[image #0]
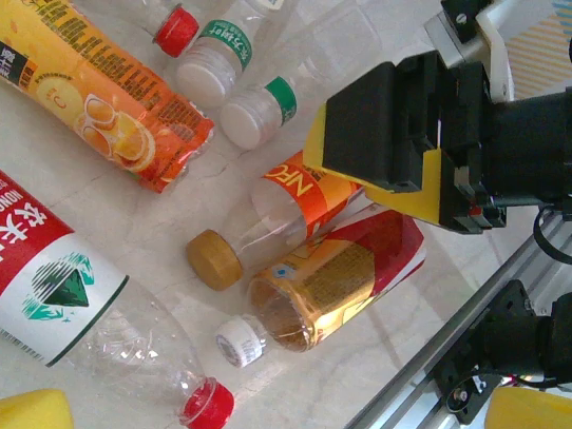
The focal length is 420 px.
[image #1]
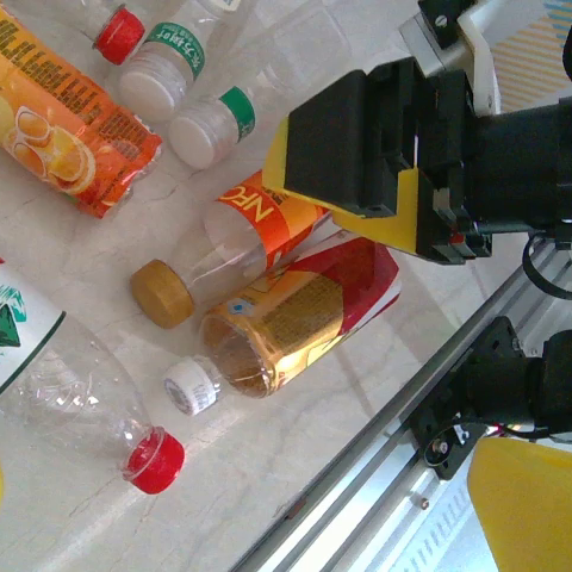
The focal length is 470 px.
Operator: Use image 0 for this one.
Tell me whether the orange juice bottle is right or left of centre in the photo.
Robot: left
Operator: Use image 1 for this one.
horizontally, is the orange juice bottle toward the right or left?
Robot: left
